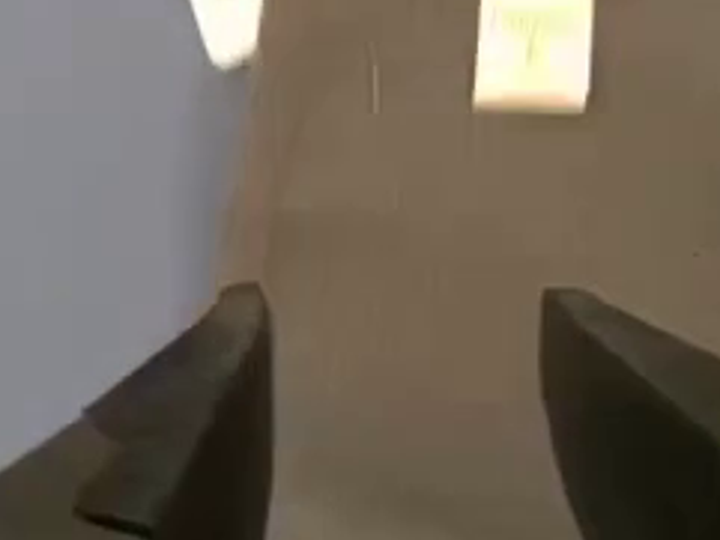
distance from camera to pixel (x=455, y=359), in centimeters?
I'd say 19.0 centimeters.
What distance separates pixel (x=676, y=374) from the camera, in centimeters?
The depth is 8.5 centimeters.
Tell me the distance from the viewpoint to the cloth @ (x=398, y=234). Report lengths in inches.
Somewhere near 7.7 inches.
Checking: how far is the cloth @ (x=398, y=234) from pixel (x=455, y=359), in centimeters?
Approximately 2.7 centimeters.
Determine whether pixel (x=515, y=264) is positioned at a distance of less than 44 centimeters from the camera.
yes
